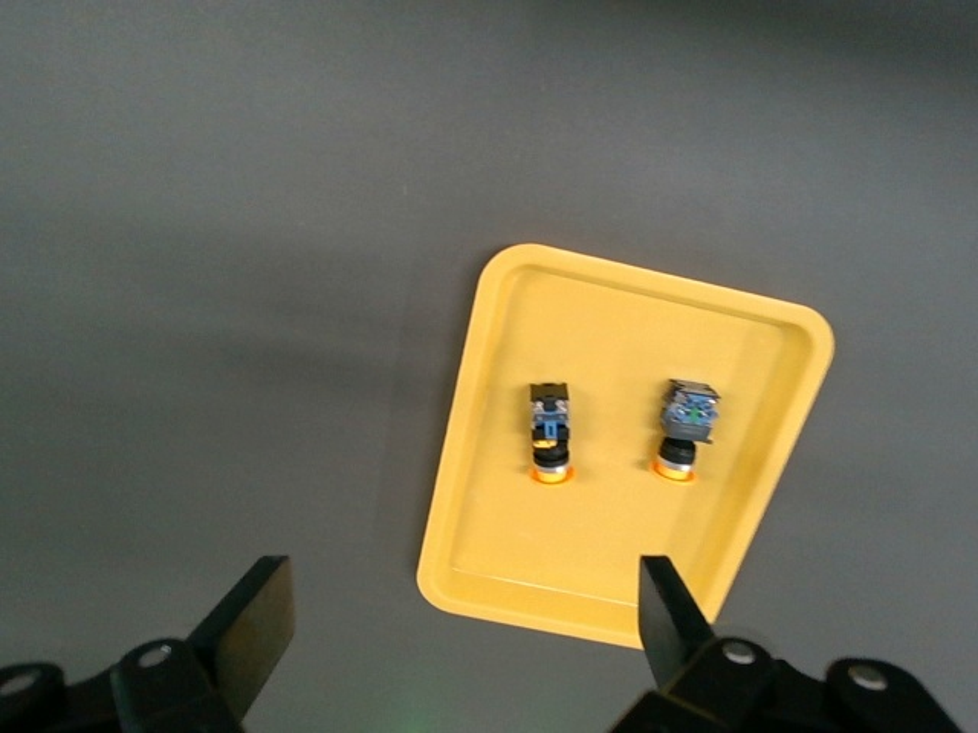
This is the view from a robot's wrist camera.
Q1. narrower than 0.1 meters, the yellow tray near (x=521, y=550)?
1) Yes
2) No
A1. 2)

